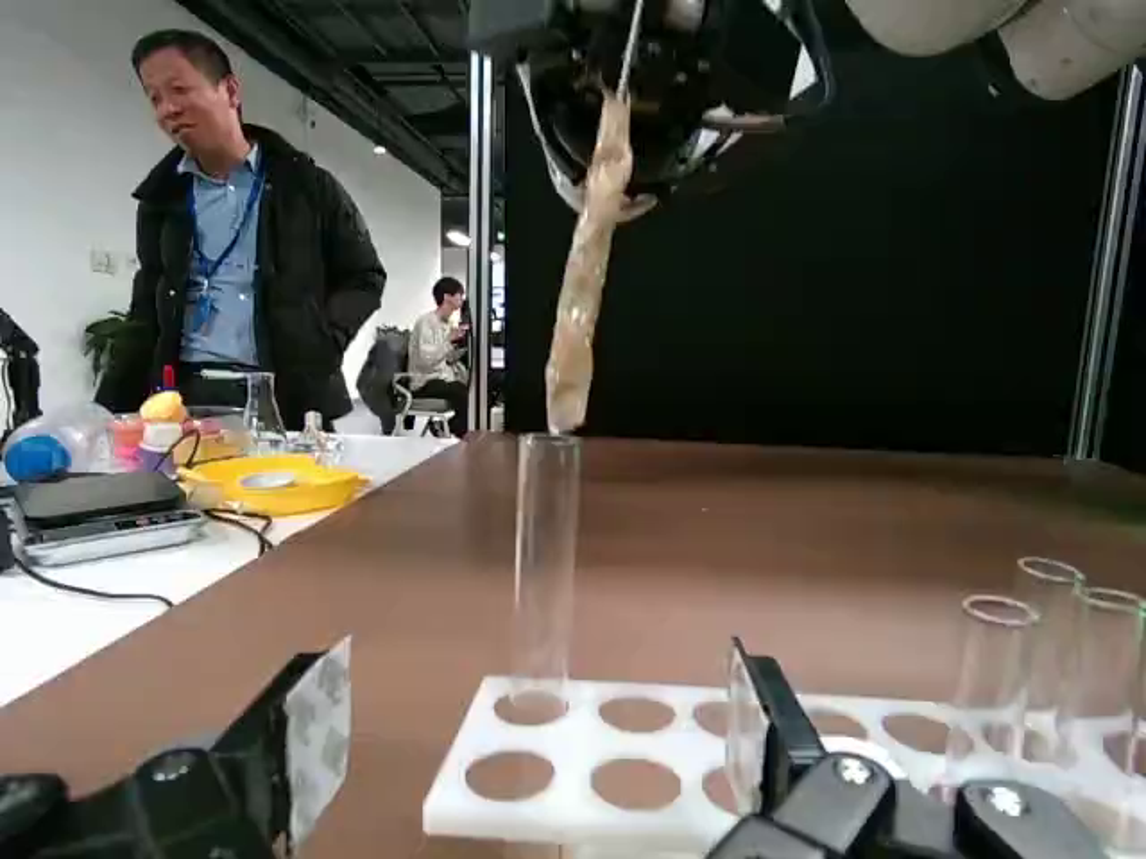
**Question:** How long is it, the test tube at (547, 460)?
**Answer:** 8.6 centimeters

